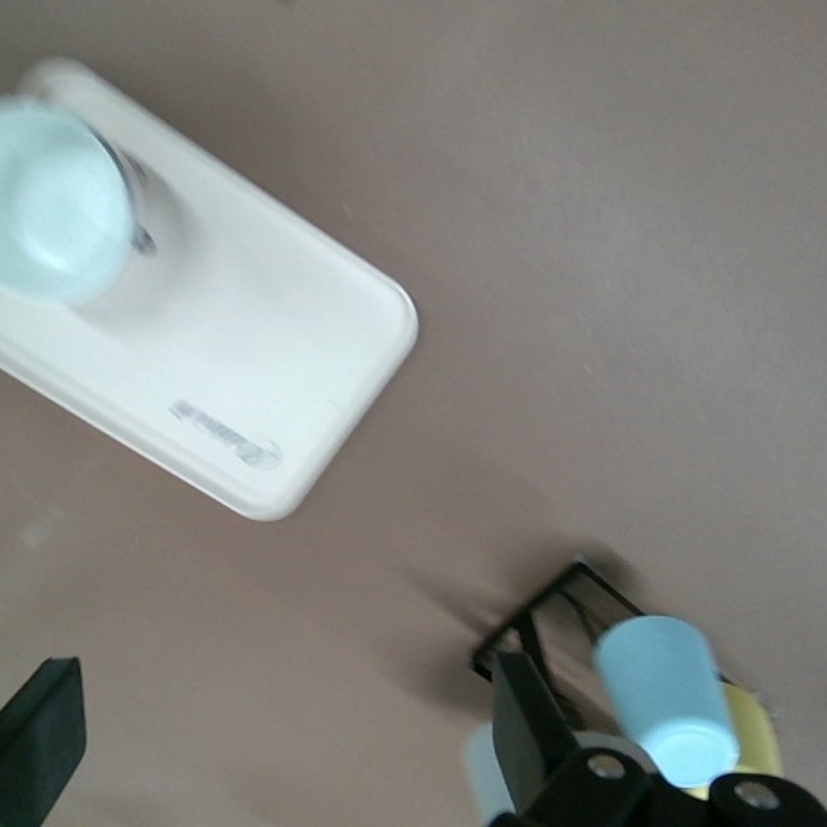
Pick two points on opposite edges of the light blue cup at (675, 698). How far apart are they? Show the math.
Physical size: about 6.8 cm
Endpoints: (620, 721), (721, 681)
Size in the image = sqrt((721 - 620)^2 + (721 - 681)^2) = 109 px
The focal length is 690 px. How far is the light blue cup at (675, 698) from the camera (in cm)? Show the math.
Distance = focal length * physical size / size in the image = 690 * 6.8 / 109 = 43.0 cm
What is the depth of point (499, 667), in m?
0.14
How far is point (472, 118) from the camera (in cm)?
44.8
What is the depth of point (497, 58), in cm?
43.4
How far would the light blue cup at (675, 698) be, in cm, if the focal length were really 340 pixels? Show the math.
Distance = focal length * physical size / size in the image = 340 * 6.8 / 109 = 21.2 cm
